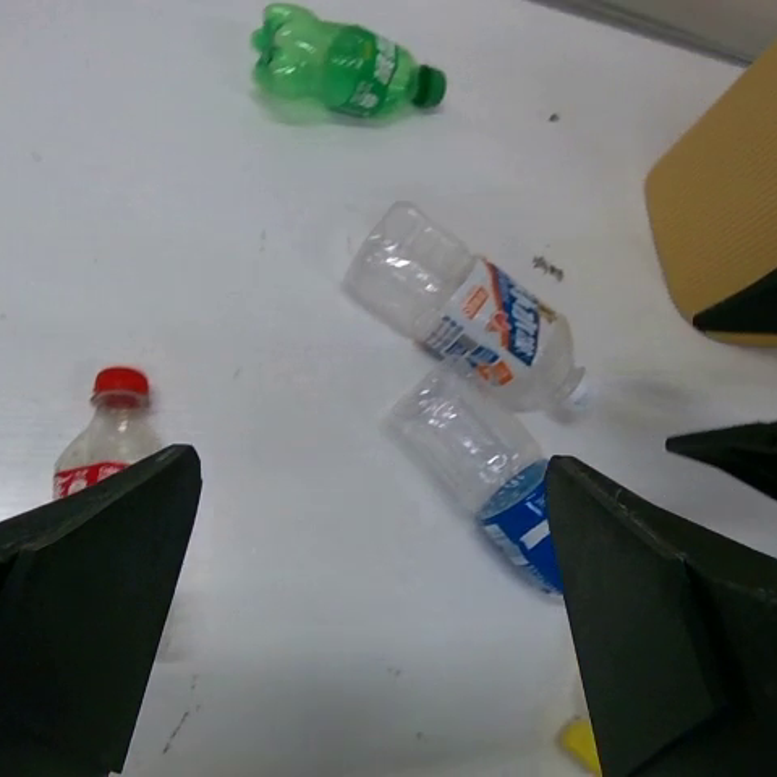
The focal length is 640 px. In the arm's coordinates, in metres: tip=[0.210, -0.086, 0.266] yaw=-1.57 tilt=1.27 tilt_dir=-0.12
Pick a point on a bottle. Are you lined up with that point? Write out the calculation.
Bottle: pixel (342, 65)
Spot straight below the gripper: (230, 567)
Gap right in the image ≈ 0.037 m
Gap up in the image ≈ 0.350 m
Image right, in the arm's axes = (cos(yaw), sin(yaw)) = (cos(-1.57), sin(-1.57)) = (0.001, -1.000)
Image up, in the arm's axes = (-sin(yaw), cos(yaw)) = (1.000, 0.001)
Move = gap right * image right + gap up * image up = 0.037 * (0.001, -1.000) + 0.350 * (1.000, 0.001) = (0.350, -0.037) m
Goal = tip + move = (0.210, -0.086) + (0.350, -0.037) = (0.560, -0.123) m
Distance to move = sqrt(0.350^2 + (-0.037)^2) = 0.352 m
Lined up (within 0.02 m)? 0.352 >= 0.02, so no
